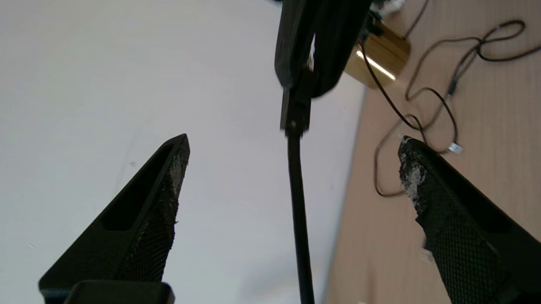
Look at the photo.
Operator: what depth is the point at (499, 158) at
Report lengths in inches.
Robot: 14.4
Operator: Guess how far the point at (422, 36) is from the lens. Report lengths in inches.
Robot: 23.1
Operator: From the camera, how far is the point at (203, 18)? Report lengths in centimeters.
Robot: 55.1
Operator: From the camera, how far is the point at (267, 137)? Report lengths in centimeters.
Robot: 55.0
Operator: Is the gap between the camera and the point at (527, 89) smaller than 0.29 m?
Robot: Nope
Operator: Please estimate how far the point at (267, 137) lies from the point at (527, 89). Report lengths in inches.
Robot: 15.0
